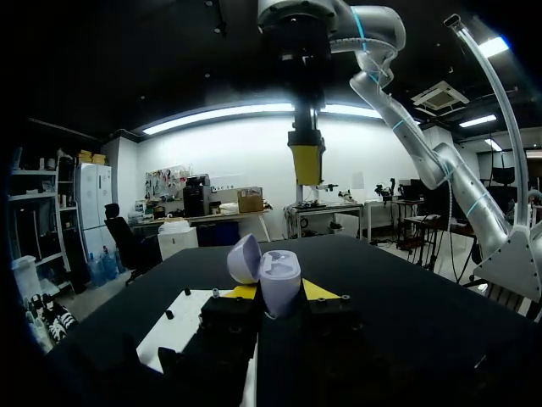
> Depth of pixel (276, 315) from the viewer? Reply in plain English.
That's 0.099 metres.
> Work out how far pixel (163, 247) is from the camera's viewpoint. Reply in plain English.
About 1.825 metres from the camera.
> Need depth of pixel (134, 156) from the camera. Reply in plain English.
Roughly 2.751 metres.
